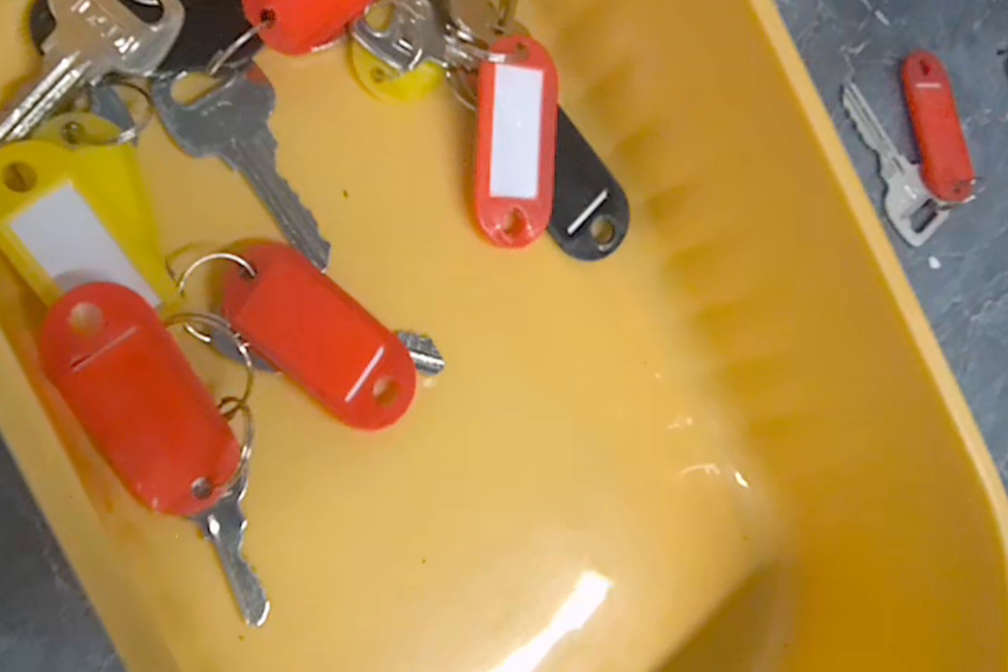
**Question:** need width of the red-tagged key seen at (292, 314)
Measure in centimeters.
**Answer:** approx. 2.1 cm

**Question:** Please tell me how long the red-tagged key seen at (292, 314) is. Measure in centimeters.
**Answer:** approx. 5.0 cm

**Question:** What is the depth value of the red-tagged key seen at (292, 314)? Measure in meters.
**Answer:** approx. 0.202 m

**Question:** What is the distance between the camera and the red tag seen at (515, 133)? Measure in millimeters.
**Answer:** approx. 229 mm

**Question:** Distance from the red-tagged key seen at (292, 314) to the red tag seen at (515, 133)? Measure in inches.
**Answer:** approx. 2.7 in

